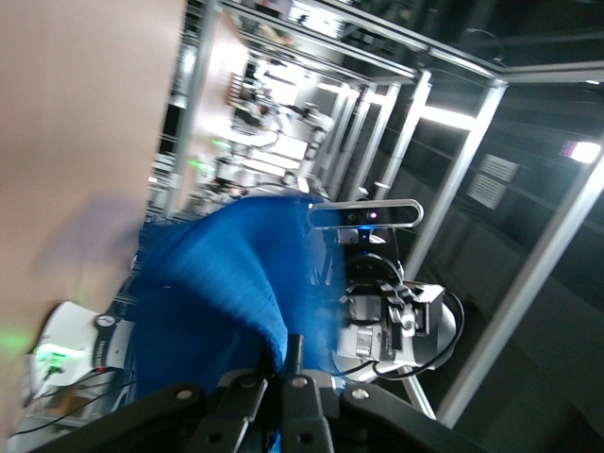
Operator: Depth comparison between the cloth at [212, 282] and point [573, 227]: which is farther?
Robot: Point [573, 227].
Operator: i need the depth for point [149, 411]
Roughly is fine.
Robot: 4 inches.
Operator: does point [118, 347] sit closer to the lens than point [177, 370] does
Robot: No.
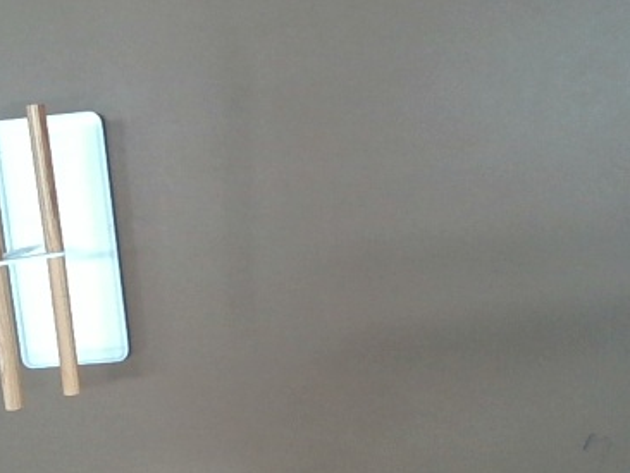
Operator: i need the depth for point [575, 171]
Roughly is fine.
Robot: 26 inches.
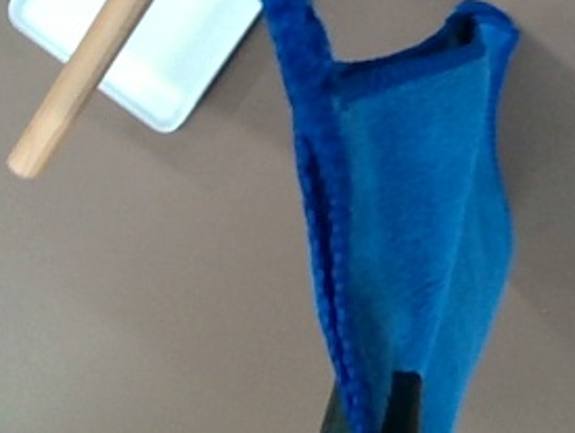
Operator: i need the depth for the towel at [402, 241]
Roughly is fine.
Robot: 7 inches.
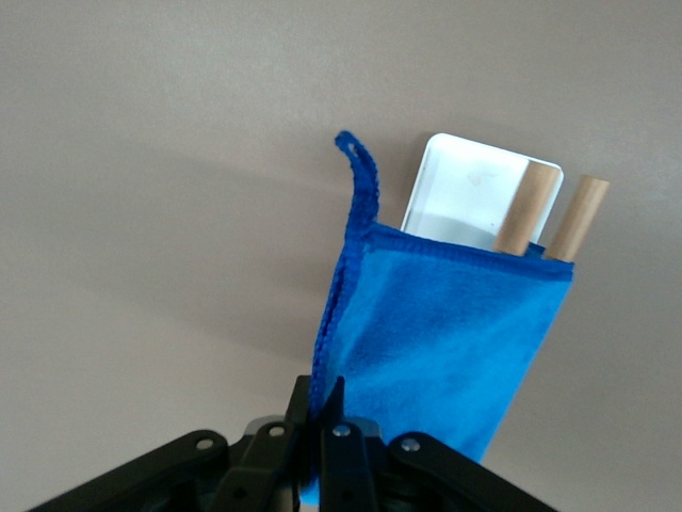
Operator: i need the depth for the towel at [448, 332]
Roughly is fine.
Robot: 7 inches.
